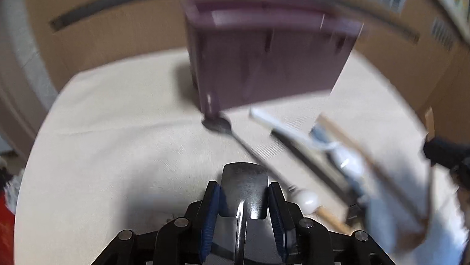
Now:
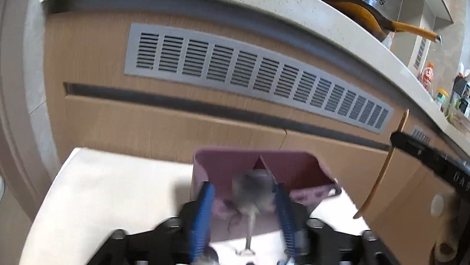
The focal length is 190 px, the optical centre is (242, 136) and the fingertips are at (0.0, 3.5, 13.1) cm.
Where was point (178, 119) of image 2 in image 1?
[170, 4]
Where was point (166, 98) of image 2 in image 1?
out of view
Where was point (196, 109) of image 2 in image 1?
out of view
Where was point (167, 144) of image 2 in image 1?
[163, 32]
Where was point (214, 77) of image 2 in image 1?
out of view
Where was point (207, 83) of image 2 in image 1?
out of view
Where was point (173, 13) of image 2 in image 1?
out of view
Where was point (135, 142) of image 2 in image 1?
[131, 42]
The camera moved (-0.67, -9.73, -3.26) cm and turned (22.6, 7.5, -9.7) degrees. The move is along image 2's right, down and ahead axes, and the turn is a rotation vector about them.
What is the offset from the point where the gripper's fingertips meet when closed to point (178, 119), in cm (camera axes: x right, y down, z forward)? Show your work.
Same point in image 1: (170, 4)
Lens distortion: too large to triangulate
Depth by eye ≈ 30.3 cm
Right of the camera ≈ -10.6 cm
Down from the camera ≈ -2.8 cm
Offset = (right, down, depth) - fingertips = (-10.6, -2.8, 30.3) - (0.0, 3.5, 13.1) = (-10.6, -6.3, 17.2) cm
Between the fingers? no
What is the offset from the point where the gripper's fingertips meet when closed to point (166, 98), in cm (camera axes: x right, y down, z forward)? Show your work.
Same point in image 1: out of view, so can't triangulate
Depth by eye ≈ 28.5 cm
Right of the camera ≈ -12.2 cm
Down from the camera ≈ -6.1 cm
Offset = (right, down, depth) - fingertips = (-12.2, -6.1, 28.5) - (0.0, 3.5, 13.1) = (-12.2, -9.6, 15.4) cm
Between the fingers? no
